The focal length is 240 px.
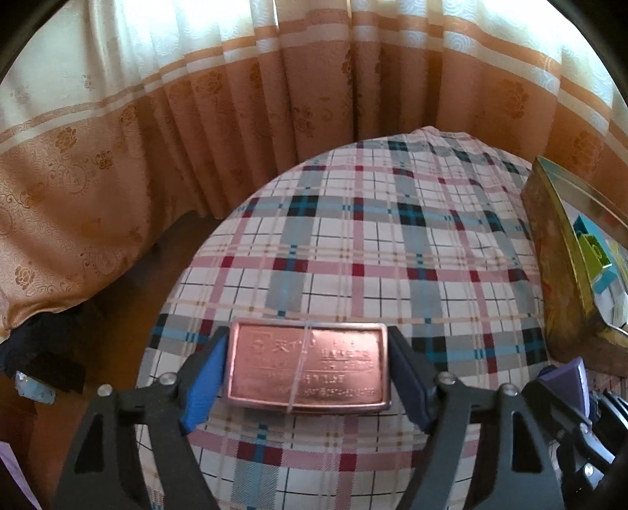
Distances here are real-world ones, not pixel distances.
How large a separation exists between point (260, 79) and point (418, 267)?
0.55 metres

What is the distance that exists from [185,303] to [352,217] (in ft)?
0.42

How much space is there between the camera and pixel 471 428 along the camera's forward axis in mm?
82

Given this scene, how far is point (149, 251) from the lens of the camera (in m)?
1.04

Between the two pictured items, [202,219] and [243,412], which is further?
[202,219]

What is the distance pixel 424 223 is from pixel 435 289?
56 mm

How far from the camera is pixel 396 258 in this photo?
147mm

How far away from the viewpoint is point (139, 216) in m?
0.78

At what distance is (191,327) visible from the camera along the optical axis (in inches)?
4.96

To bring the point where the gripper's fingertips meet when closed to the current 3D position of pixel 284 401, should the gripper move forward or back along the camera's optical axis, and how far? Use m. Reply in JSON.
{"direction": "back", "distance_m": 0.041}

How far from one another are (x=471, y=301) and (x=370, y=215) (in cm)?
9.3

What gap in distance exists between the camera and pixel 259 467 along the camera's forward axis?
8.2 centimetres

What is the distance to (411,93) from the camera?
31.1 centimetres

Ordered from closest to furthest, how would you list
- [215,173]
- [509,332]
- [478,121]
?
1. [509,332]
2. [478,121]
3. [215,173]

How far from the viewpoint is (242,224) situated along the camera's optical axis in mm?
171

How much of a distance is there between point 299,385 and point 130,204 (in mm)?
973

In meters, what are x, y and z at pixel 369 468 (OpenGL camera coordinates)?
(0.029, -0.093, -0.080)

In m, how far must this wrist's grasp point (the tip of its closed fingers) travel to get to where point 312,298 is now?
0.02

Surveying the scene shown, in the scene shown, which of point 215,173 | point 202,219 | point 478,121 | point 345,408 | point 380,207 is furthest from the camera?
point 202,219

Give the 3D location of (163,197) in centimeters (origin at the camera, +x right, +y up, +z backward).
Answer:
(-63.1, 31.4, -88.6)

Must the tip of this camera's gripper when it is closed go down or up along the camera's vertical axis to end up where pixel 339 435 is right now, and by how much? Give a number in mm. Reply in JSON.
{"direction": "down", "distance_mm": 43}

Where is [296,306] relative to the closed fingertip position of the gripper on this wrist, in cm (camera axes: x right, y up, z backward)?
(-0.6, 1.4, -0.1)

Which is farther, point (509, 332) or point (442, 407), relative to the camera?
point (509, 332)

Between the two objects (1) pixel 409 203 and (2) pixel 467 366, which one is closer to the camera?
(2) pixel 467 366

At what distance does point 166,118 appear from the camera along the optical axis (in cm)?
64.0

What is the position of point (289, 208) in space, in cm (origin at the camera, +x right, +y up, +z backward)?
(-1.3, 4.5, -17.6)

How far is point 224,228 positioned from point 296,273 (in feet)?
0.23
